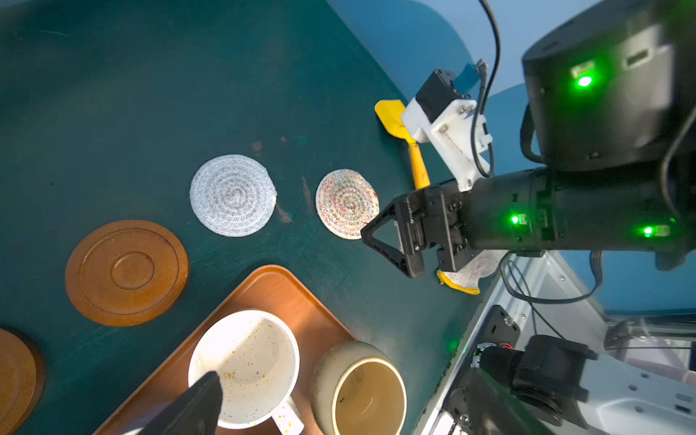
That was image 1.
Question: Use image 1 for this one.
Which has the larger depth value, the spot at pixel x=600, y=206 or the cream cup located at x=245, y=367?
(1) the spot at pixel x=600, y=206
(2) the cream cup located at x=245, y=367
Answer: (2)

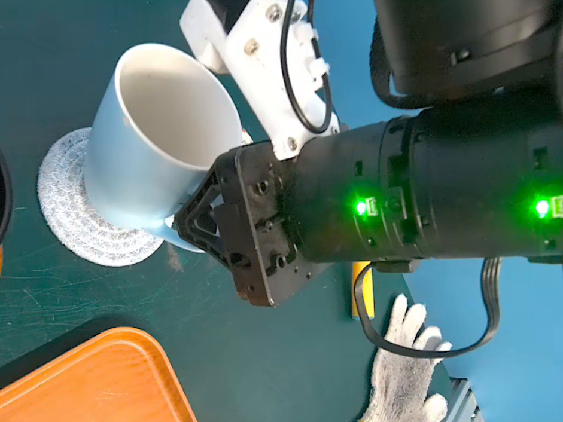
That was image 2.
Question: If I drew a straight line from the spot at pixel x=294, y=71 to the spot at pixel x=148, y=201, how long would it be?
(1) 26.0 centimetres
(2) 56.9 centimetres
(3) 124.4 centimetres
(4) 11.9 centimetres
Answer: (4)

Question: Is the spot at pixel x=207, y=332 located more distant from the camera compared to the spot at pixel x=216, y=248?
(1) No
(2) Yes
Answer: (2)

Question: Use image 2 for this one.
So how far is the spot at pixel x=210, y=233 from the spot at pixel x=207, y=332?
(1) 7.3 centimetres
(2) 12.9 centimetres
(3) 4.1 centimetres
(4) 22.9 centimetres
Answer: (2)

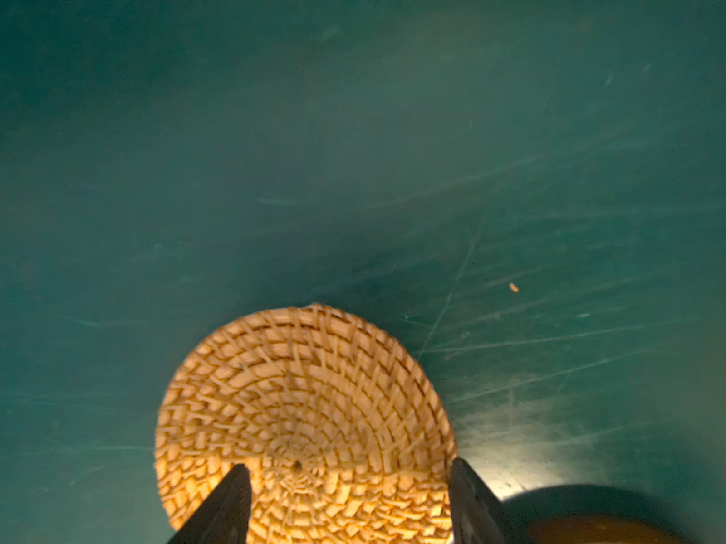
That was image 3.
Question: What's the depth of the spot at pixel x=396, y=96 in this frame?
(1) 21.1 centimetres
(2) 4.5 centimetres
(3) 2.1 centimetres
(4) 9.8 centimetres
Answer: (4)

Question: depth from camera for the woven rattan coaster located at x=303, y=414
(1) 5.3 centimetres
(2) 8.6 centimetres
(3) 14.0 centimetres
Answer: (2)

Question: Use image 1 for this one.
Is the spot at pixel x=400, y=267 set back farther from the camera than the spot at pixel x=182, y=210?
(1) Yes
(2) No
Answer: (2)

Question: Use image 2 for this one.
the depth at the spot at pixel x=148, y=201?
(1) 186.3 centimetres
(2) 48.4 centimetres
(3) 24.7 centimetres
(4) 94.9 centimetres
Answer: (3)

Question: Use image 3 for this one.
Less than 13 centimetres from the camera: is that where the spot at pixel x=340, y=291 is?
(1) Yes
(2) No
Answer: (1)

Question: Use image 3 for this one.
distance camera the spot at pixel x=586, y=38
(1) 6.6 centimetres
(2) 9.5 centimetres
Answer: (2)

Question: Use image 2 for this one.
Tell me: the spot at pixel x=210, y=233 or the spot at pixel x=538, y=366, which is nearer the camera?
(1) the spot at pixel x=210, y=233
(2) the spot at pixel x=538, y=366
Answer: (1)

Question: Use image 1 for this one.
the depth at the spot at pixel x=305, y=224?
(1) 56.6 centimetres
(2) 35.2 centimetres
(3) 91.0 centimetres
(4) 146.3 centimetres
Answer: (2)

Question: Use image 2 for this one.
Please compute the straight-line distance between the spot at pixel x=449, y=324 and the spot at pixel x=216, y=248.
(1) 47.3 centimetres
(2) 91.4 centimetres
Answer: (1)

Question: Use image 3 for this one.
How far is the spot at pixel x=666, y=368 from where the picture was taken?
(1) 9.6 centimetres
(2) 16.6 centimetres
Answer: (1)

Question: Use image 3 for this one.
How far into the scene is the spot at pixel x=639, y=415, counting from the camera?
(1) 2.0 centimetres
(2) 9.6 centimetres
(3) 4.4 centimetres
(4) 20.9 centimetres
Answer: (2)

